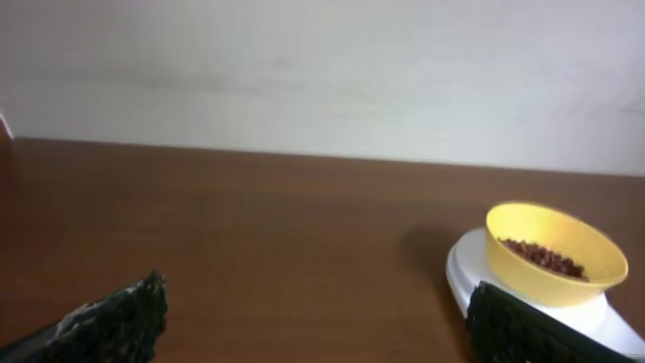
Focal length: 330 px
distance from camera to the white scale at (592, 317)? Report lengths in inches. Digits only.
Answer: 11.8
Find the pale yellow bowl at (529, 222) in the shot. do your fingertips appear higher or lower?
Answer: Lower
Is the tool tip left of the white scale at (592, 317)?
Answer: Yes
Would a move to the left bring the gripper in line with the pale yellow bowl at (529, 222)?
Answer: No
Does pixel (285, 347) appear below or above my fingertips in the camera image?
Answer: Below
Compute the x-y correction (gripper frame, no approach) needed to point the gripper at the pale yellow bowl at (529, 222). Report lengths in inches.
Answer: right by 9.3, down by 5.3
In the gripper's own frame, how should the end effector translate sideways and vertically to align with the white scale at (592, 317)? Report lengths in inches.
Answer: right by 9.8, down by 6.8
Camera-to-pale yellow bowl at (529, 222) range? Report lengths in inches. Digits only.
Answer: 14.7
